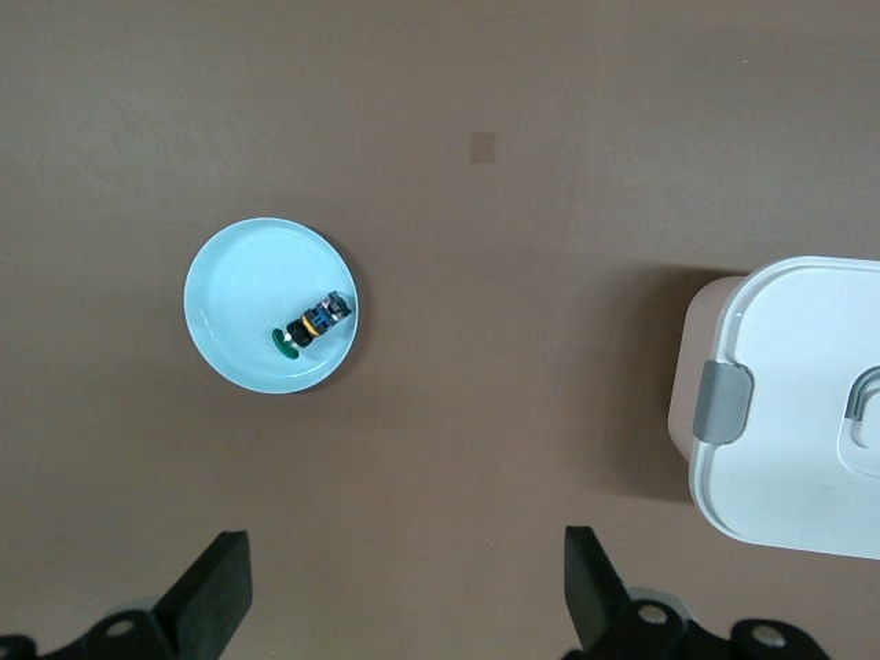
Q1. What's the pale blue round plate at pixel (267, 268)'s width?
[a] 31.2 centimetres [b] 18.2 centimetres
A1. b

